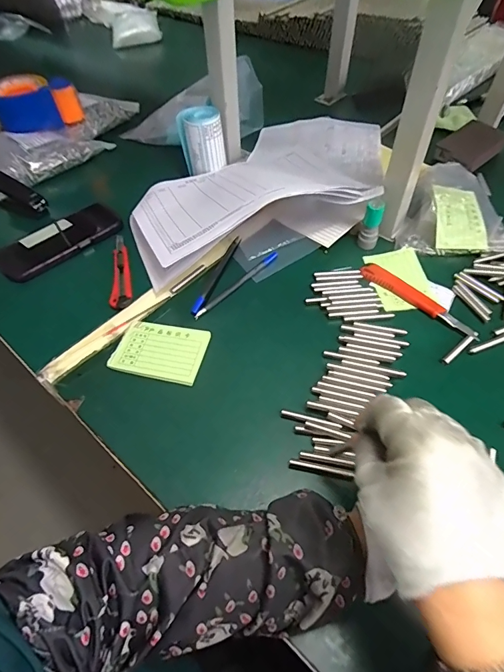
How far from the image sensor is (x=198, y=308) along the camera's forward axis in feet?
1.544

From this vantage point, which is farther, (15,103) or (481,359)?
(15,103)

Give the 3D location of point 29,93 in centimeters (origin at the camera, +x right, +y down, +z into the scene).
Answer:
(-38.3, -41.7, 67.4)

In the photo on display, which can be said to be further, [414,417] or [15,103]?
[15,103]

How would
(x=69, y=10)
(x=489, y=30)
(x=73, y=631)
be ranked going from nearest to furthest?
(x=73, y=631) < (x=489, y=30) < (x=69, y=10)

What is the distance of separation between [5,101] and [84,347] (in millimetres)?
534

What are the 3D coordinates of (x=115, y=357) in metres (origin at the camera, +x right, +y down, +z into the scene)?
(-0.150, 0.024, 0.428)

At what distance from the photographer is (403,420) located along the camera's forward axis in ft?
0.727

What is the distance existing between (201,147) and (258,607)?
0.579 m

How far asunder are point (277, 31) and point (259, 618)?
128.8 cm

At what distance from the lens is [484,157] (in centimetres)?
63.7

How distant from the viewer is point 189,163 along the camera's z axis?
624 millimetres

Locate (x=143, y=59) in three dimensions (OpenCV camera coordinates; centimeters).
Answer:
(-33.5, -85.3, 120.5)

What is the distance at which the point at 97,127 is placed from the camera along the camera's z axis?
2.471 feet

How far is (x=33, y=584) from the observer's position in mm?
229

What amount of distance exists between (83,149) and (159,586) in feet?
2.344

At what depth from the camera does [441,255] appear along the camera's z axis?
51.6cm

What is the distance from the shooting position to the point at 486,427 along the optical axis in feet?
1.211

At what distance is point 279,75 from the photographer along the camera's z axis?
1101 mm

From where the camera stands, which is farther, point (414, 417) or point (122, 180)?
point (122, 180)

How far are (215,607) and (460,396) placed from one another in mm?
293

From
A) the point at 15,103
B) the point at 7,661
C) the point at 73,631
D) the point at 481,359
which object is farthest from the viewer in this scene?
the point at 15,103

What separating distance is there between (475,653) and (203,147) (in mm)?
622
